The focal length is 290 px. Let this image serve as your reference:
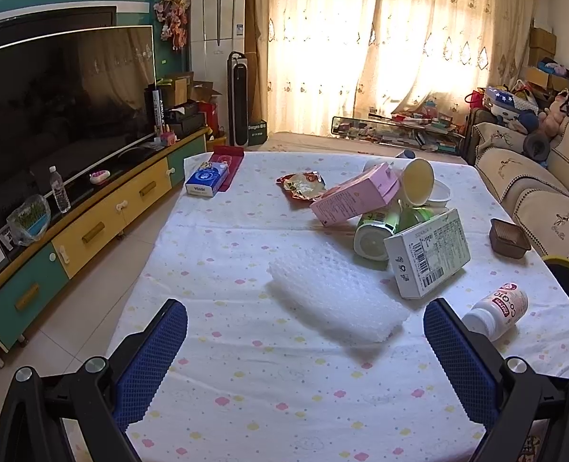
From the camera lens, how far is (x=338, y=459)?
173 mm

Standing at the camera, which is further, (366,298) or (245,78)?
(245,78)

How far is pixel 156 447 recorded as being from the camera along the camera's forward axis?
0.175 m

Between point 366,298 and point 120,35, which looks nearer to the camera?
point 366,298

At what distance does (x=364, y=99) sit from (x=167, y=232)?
111.56 inches

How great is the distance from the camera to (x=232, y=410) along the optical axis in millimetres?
212

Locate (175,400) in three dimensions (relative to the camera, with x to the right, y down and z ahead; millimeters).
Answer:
(-98, 150, 215)

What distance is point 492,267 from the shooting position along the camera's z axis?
1.113 ft

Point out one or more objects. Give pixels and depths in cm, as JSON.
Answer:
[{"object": "white barcode box", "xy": [431, 255], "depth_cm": 30.1}, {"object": "bubble wrap sheet", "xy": [333, 296], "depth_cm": 30.2}, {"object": "desk", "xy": [257, 410], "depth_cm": 21.2}, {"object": "green can", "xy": [374, 231], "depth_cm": 33.8}, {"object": "pink carton", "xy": [355, 198], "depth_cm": 35.7}]

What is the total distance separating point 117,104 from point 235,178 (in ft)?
5.337

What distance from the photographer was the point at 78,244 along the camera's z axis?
1.221 metres

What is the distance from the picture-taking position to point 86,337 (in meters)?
1.044

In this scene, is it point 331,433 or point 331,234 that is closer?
point 331,433

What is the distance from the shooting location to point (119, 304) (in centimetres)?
121.9

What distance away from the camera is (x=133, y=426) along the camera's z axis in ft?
0.615

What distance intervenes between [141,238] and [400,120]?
241.8 centimetres

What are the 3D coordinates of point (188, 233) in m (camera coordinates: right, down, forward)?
(-0.140, 0.004, 0.412)

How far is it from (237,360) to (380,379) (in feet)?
0.431
